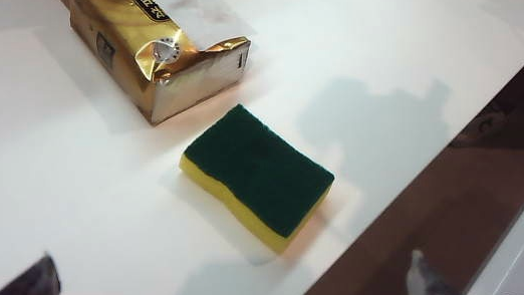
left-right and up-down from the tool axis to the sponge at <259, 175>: left 1 cm, down 15 cm
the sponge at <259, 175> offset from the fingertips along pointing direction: 21 cm
